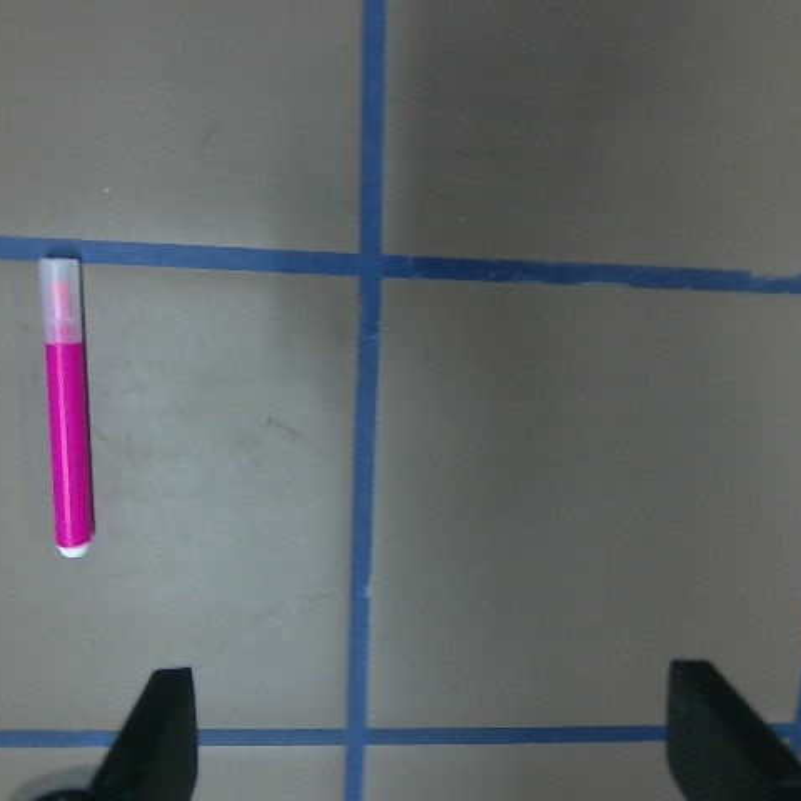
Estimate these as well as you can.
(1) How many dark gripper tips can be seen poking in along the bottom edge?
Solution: There are two dark gripper tips.
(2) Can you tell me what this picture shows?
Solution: A bright pink marker with a translucent cap lies on a grayish surface crossed by blue lines, with dark gripper tips at the bottom corners.
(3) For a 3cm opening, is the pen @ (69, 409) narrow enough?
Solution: Yes.
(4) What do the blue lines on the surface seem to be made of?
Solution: They seem to be made of adhesive tape.
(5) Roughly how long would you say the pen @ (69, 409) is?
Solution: 13.4cm.
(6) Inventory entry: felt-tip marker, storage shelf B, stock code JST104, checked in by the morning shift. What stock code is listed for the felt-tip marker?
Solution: JST104
